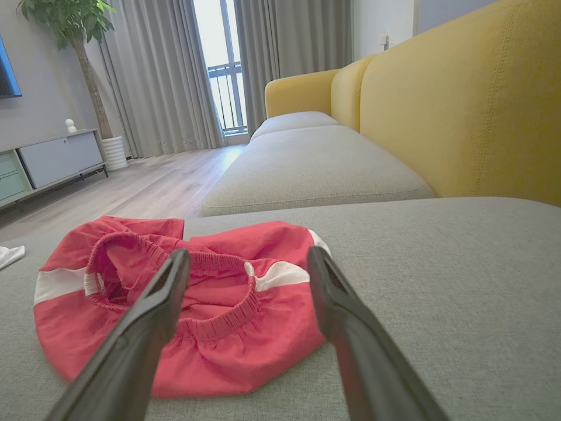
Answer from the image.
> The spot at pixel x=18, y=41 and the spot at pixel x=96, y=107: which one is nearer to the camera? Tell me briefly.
Pretty sure it's the spot at pixel x=18, y=41.
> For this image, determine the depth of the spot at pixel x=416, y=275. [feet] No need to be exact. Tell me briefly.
Approximately 1 ft.
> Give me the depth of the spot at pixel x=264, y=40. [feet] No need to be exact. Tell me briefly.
Close to 11 ft.
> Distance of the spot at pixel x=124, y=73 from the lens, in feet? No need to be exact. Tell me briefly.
Somewhere near 12 ft.
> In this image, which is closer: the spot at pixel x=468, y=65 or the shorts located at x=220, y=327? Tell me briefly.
It's the shorts located at x=220, y=327.
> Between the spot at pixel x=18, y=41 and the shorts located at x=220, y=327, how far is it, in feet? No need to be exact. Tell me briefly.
It comes to 12 ft.
